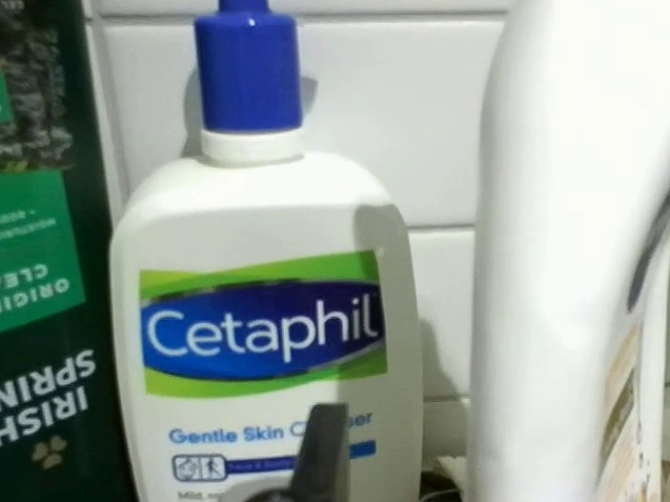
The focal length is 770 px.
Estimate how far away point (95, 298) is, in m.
0.249
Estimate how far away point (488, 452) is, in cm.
14.3
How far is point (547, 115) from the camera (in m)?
0.132
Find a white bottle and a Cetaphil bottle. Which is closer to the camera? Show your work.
White bottle: pixel (557, 290), depth ~ 13.5 cm
Cetaphil bottle: pixel (264, 222), depth ~ 22.5 cm
Comparison: 13.5 < 22.5
Closer: white bottle
